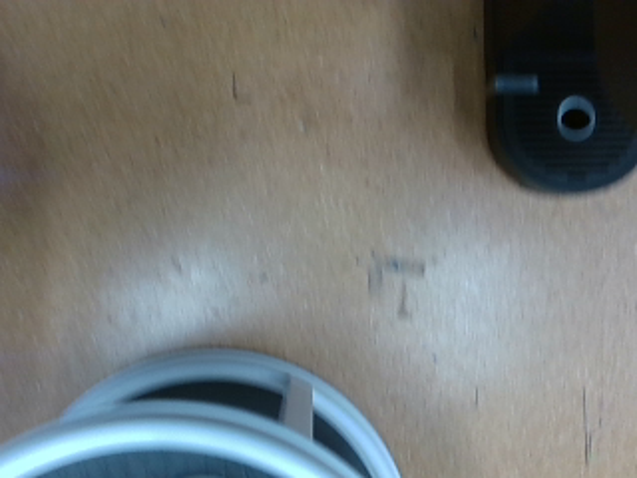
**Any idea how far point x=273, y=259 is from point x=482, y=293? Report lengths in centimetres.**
16.7 cm

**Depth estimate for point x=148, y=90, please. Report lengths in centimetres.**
48.2 cm

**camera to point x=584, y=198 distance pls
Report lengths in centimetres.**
48.3 cm

